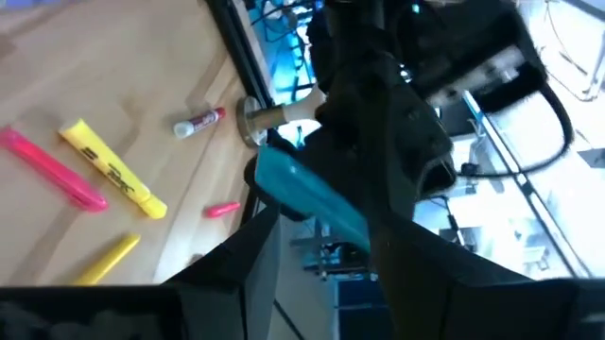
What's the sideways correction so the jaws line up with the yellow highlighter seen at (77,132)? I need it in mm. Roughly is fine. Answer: left 180 millimeters
